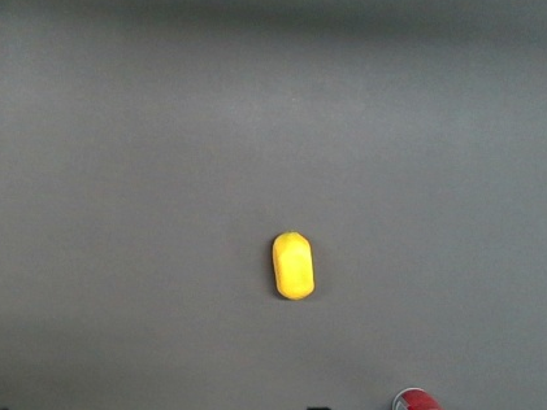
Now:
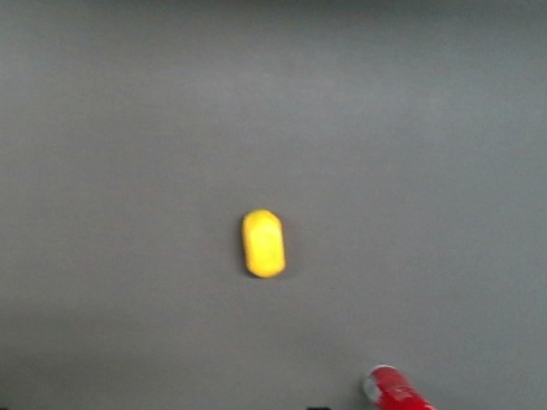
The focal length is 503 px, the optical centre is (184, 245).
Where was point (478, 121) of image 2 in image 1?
[507, 143]
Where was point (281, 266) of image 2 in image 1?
[310, 288]
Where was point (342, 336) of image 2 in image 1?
[371, 358]
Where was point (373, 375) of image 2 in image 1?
[403, 398]
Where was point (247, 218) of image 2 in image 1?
[277, 240]
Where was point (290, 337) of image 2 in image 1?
[319, 359]
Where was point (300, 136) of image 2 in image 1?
[329, 159]
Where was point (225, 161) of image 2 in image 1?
[254, 184]
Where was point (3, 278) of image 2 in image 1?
[34, 299]
